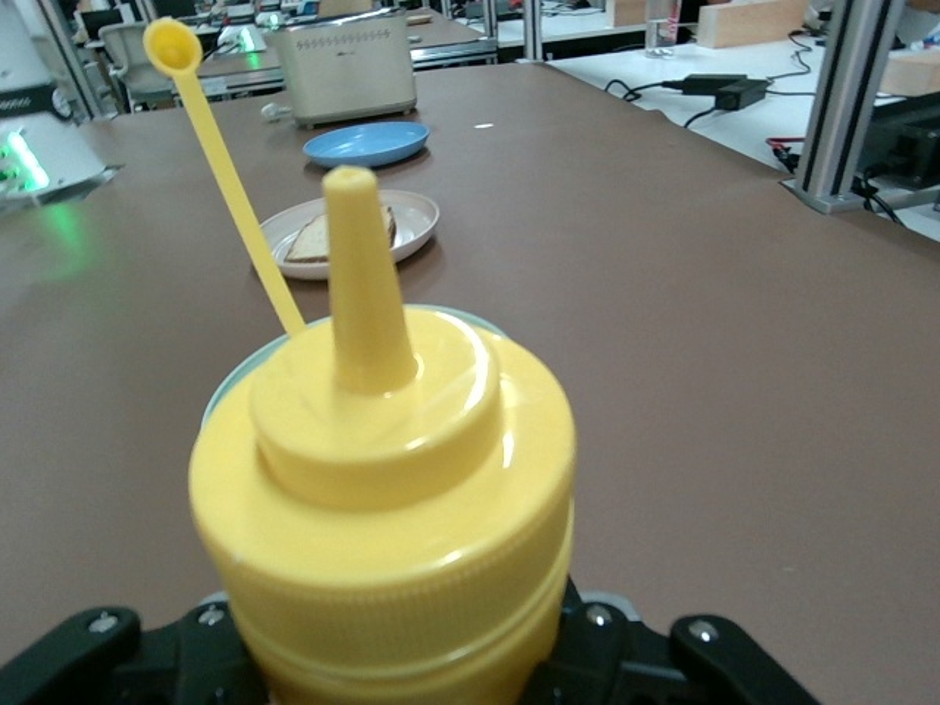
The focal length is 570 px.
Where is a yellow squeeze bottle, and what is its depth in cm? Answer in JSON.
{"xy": [379, 478], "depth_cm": 7.2}
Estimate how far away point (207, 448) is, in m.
0.08
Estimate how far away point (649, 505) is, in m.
0.29
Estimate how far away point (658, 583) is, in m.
0.25
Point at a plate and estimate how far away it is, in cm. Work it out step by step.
Pixel: (373, 140)
Endpoints: (306, 153), (427, 138)
Size in pixels = √((427 - 306)² + (153 - 138)²) = 122 px
True size ≈ 19.2 cm
Depth = focal length × true size / size in pixels = 570 × 19.2 / 122 = 89.7 cm
